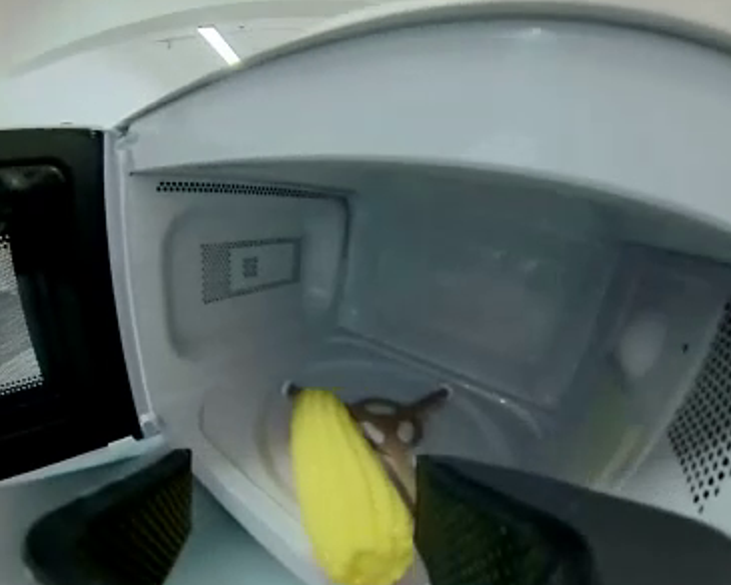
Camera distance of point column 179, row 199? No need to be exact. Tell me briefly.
The camera is 18 cm from point column 179, row 199.
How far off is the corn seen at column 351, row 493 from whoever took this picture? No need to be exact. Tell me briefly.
Somewhere near 13 cm.
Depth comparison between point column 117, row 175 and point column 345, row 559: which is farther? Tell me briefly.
Point column 117, row 175 is deeper.
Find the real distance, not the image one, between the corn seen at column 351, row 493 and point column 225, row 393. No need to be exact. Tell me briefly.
Looks like 14 cm.
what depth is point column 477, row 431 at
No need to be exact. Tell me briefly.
The camera is 25 cm from point column 477, row 431.
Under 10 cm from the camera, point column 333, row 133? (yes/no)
yes
